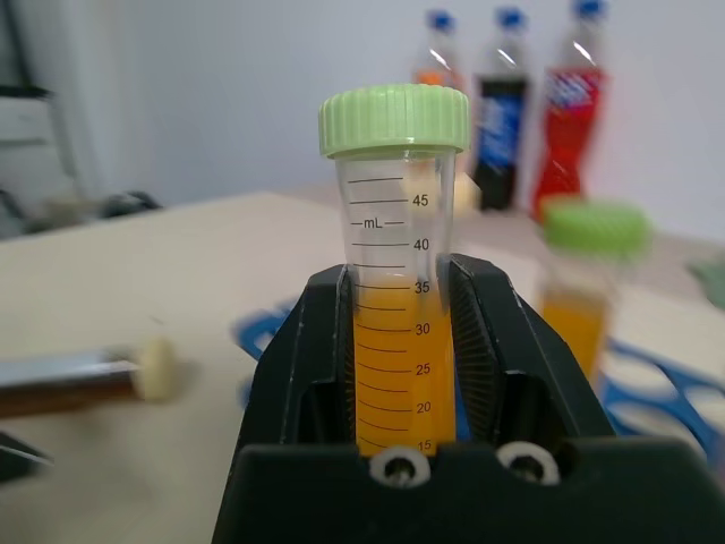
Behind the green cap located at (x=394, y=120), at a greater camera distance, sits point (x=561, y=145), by 44cm.
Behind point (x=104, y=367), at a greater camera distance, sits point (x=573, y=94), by 27cm.
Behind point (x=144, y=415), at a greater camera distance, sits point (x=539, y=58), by 31cm.
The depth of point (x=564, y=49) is 51cm.
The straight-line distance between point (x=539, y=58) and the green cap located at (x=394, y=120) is 56cm.
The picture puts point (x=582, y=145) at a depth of 52cm.
